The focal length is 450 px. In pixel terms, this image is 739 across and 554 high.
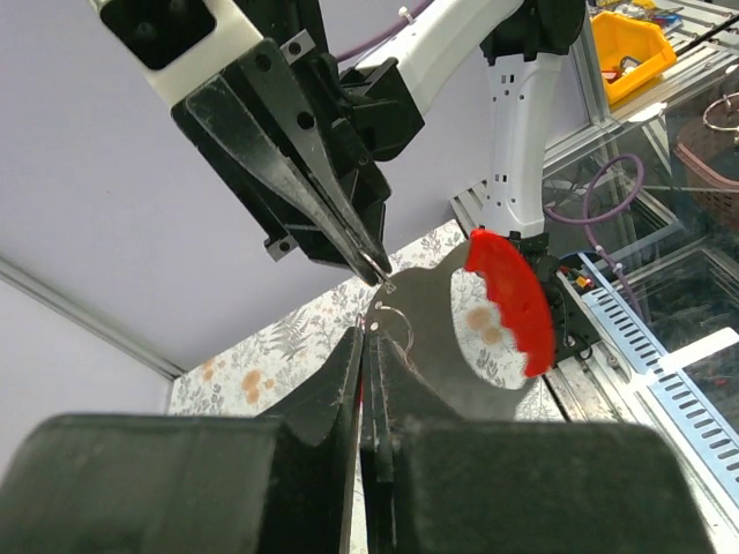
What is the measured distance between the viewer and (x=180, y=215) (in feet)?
2.642

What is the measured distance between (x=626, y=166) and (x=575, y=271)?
18.7cm

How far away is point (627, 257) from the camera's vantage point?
1.959ft

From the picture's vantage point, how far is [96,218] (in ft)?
2.558

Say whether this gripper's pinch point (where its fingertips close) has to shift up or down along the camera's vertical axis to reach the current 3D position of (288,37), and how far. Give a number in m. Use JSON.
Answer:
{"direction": "up", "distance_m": 0.170}

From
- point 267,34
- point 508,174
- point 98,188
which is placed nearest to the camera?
point 267,34

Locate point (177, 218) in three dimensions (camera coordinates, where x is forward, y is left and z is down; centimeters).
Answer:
(80.7, 35.2, -11.7)

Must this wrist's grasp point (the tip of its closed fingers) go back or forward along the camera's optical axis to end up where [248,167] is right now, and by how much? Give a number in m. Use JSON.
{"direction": "forward", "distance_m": 0.054}

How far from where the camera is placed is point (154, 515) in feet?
0.096

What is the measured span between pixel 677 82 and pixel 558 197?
0.276m

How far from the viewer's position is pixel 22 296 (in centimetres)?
81.0

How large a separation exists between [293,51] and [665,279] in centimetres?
53.1

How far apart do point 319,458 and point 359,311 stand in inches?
30.40

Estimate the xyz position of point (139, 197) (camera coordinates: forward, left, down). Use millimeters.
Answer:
(771, 403, -148)

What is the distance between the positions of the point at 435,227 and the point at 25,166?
0.714 meters

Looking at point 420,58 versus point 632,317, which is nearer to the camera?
point 420,58

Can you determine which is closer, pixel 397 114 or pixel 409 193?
pixel 397 114

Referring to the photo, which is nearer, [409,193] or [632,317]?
[632,317]

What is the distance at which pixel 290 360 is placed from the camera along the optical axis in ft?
2.720

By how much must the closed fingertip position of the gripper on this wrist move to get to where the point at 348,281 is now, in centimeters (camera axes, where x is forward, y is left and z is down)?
(73.6, 4.4, -2.3)

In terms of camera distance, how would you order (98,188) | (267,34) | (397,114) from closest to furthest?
(267,34) → (397,114) → (98,188)

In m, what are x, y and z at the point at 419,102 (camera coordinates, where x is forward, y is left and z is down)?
(0.358, -0.038, -0.145)

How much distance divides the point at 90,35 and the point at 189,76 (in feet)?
1.823

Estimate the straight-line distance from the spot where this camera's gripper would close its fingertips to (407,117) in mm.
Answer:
238

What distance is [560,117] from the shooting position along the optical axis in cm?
79.1

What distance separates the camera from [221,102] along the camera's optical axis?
202mm

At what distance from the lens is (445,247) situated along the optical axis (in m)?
0.799
